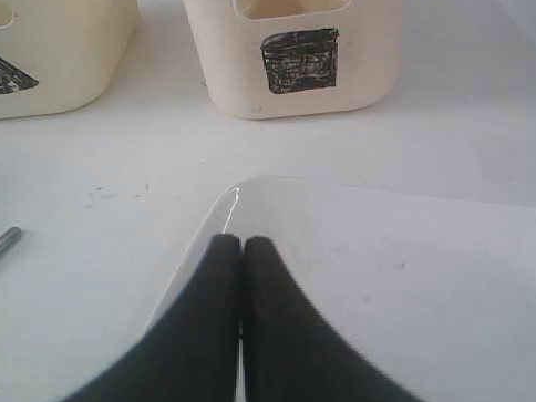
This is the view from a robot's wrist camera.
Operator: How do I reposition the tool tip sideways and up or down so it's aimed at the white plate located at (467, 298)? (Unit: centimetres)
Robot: right: 12.7 centimetres, down: 12.2 centimetres
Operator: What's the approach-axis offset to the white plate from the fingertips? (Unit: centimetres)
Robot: 14.8 centimetres
